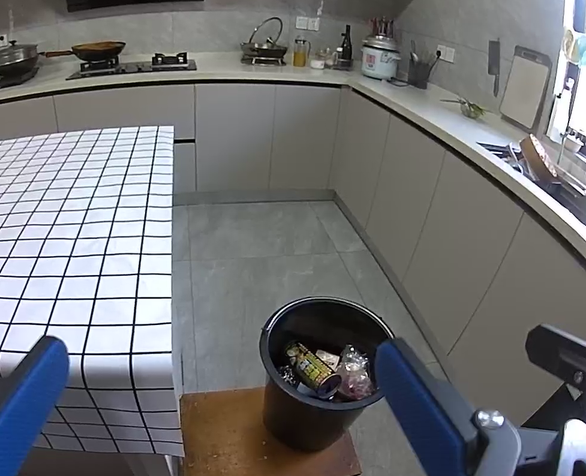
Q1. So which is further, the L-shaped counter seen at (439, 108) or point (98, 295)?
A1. Probably the L-shaped counter seen at (439, 108).

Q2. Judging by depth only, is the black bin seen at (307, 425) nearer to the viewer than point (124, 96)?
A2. Yes.

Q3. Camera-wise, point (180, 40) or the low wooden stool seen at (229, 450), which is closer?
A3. The low wooden stool seen at (229, 450) is nearer.

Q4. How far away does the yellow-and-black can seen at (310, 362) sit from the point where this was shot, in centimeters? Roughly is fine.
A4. About 66 centimeters.

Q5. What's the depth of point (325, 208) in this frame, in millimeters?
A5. Around 2370 millimeters.

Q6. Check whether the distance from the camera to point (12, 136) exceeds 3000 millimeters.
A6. No.

